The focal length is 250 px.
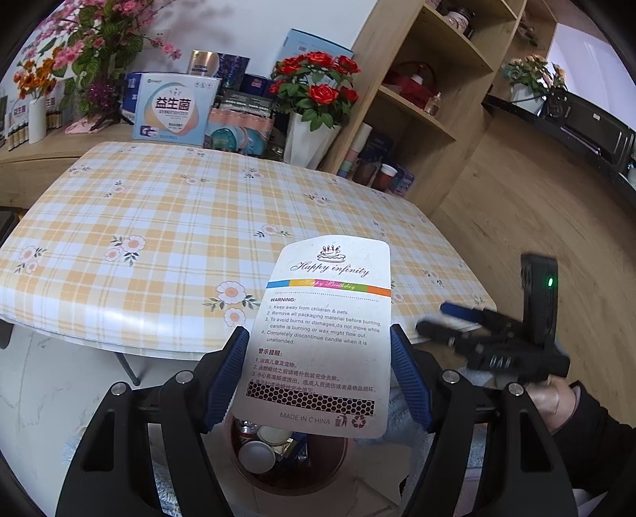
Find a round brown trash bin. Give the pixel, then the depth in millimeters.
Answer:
[326,473], 369 millimeters

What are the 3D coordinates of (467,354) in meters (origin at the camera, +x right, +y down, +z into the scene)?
(0.124, 0.074, 0.163)

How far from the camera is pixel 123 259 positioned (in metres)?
0.264

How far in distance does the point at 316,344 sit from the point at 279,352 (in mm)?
16

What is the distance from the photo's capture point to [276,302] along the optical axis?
11.6 centimetres

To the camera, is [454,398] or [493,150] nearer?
[454,398]

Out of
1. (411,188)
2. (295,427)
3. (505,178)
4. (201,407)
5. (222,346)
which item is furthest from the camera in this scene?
(411,188)

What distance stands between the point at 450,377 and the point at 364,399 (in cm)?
3.6

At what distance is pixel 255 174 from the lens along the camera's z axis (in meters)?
0.589

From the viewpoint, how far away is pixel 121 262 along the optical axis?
0.259m

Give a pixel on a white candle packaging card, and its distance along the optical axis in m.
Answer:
(318, 338), 0.102 m

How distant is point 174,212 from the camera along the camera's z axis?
0.372 m

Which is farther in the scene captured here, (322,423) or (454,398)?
(322,423)

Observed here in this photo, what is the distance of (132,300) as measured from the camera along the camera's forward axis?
0.233m

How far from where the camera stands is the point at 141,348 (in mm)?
224

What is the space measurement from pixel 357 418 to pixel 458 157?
1.066 meters

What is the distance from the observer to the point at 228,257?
351 millimetres

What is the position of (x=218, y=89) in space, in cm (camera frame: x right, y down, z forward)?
(-31.2, -55.4, 58.5)

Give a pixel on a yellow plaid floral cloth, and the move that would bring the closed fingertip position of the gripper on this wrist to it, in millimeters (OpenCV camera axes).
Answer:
(166, 223), offset (-247, -103, 216)

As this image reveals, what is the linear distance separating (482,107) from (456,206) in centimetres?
46.2
